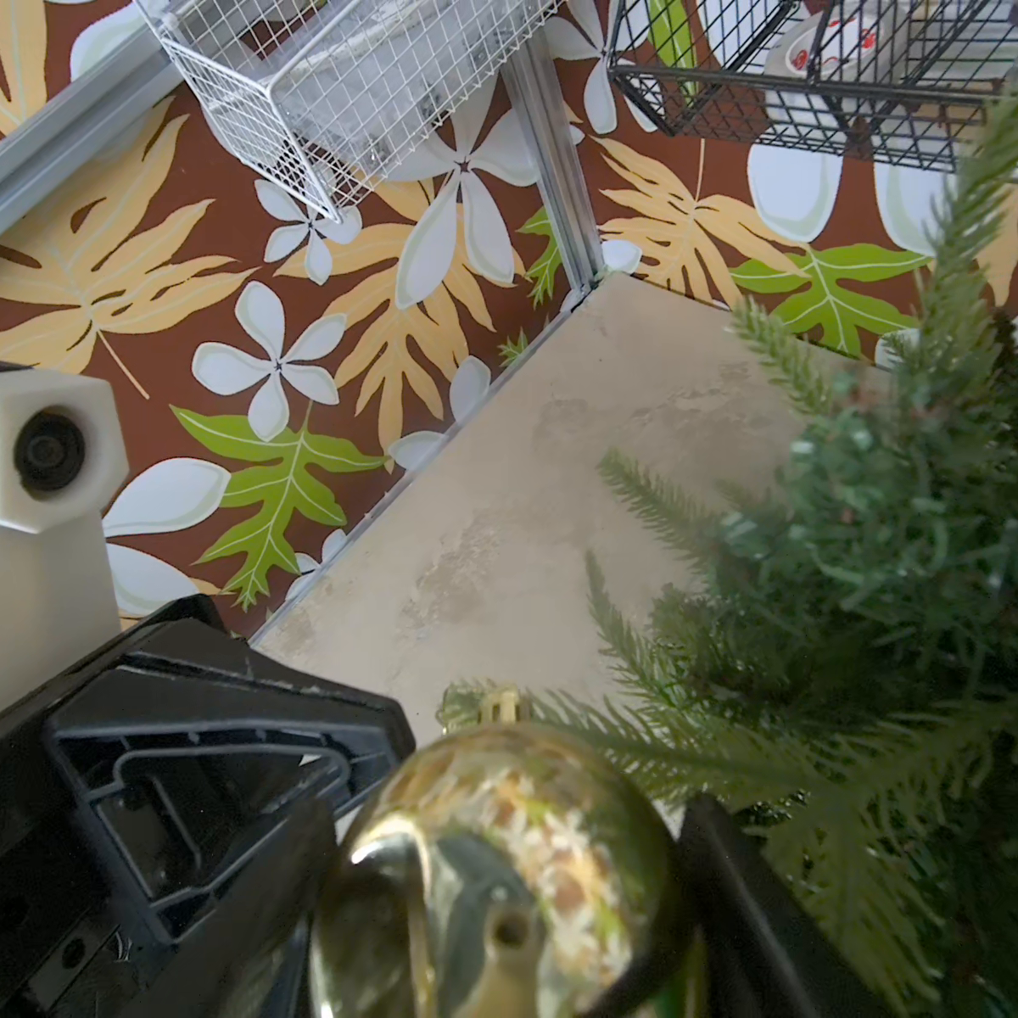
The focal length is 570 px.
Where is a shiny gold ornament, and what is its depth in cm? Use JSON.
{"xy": [500, 892], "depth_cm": 6.9}
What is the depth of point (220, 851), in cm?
14.8
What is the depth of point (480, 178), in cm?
61.0
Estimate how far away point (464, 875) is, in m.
0.071
